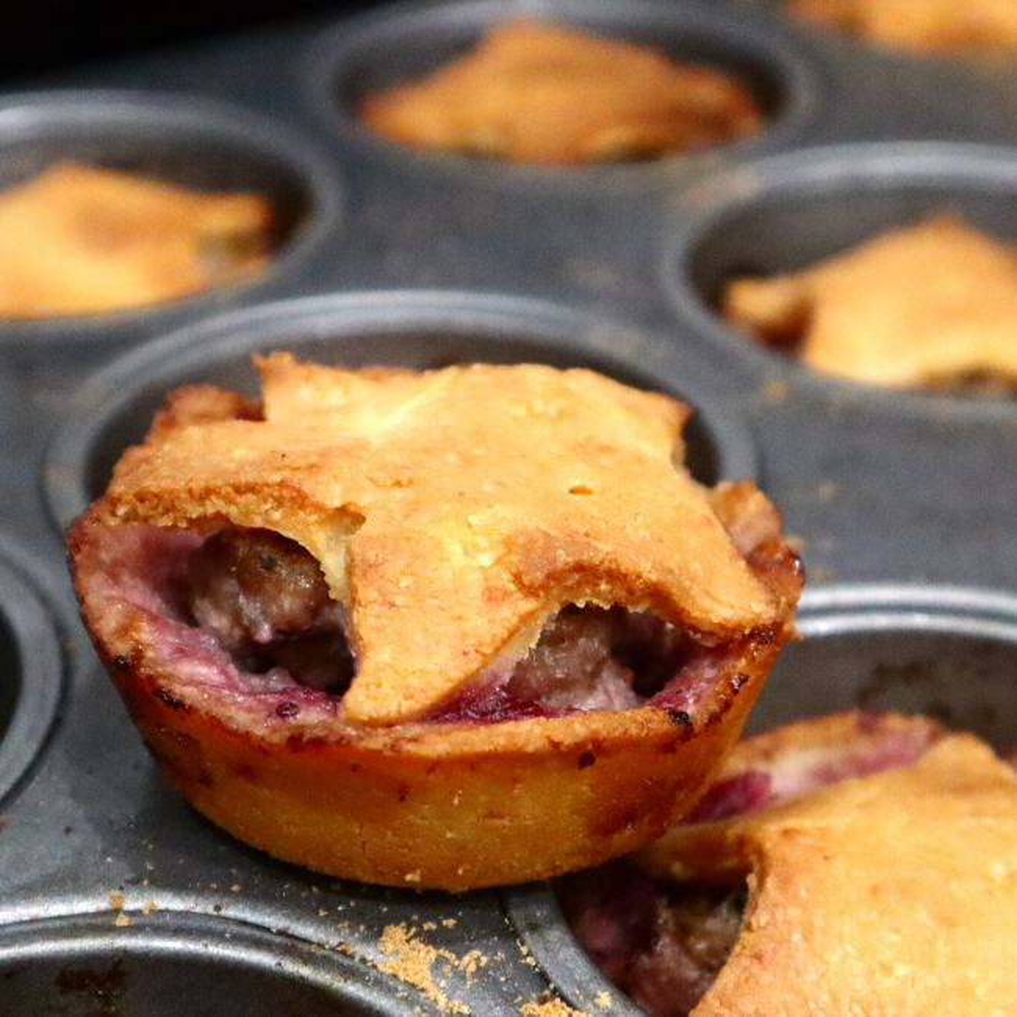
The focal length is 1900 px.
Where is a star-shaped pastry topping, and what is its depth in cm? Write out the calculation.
Pixel: (456, 509)
Endpoints: (118, 467), (770, 593)
Apparent size = √((770 - 118)² + (593 - 467)²) = 664 px
Real size ≈ 6.5 cm
Distance from the camera = focal length · real size / apparent size = 1900 · 6.5 / 664 = 18.6 cm
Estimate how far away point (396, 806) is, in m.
0.18
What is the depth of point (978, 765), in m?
0.21
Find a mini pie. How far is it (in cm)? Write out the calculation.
Pixel: (432, 617)
Endpoints: (75, 579), (783, 642)
Apparent size = √((783 - 75)² + (642 - 579)²) = 711 px
Real size ≈ 6.9 cm
Distance from the camera = focal length · real size / apparent size = 1900 · 6.9 / 711 = 18.4 cm
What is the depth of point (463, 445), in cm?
19.2
